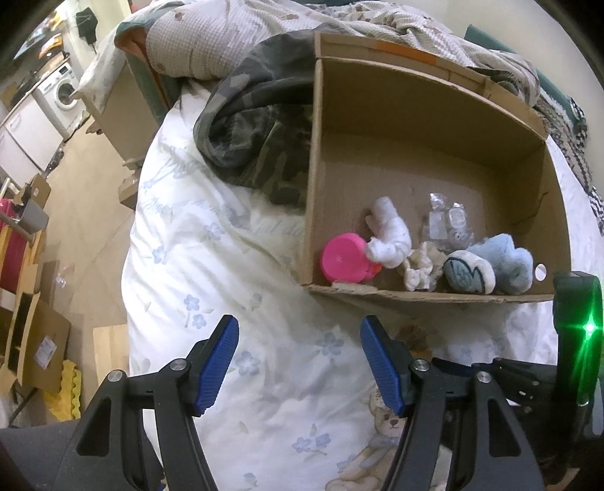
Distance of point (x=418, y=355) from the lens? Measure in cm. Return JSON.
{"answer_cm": 16.2}

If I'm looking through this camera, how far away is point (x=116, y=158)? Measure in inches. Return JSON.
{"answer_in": 37.9}

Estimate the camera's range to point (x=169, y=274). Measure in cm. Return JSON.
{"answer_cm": 20.8}

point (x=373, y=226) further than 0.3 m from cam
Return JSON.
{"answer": false}

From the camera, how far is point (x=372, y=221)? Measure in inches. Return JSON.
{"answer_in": 8.7}

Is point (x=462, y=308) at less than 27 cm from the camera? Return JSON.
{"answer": true}

